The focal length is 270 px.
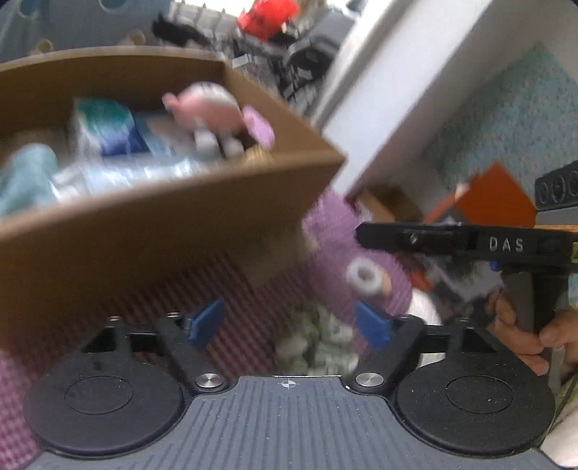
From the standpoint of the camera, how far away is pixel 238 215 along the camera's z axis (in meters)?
0.211

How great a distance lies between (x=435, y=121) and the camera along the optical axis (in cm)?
103.3

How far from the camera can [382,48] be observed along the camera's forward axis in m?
0.811

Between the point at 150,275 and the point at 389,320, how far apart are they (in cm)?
17.0

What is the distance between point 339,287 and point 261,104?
0.854 feet

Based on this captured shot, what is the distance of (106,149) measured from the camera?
215 millimetres

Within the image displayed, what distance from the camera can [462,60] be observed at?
27.19 inches

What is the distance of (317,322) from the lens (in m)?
0.242

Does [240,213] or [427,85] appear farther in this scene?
[427,85]

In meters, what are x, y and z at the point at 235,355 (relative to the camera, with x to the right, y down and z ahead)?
(-0.044, 0.095, 0.204)

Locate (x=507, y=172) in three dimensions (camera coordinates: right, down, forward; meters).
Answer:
(0.550, -0.167, 0.507)

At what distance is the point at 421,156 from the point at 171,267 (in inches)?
55.47

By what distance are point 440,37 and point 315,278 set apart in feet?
3.145

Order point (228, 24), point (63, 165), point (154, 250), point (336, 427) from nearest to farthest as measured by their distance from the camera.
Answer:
point (336, 427) → point (154, 250) → point (63, 165) → point (228, 24)

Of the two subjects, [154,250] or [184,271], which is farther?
[184,271]

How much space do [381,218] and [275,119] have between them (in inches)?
33.18

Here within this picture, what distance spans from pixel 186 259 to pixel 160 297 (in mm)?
40

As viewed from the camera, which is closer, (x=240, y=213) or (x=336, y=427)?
(x=336, y=427)

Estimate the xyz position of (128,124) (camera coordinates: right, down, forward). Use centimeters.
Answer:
(-18.3, -13.0, 24.7)

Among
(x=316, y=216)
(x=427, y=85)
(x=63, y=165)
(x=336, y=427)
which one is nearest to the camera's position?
(x=336, y=427)

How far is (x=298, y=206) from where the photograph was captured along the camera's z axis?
0.941 ft

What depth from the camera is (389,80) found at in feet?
2.749

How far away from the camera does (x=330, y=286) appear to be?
309 millimetres
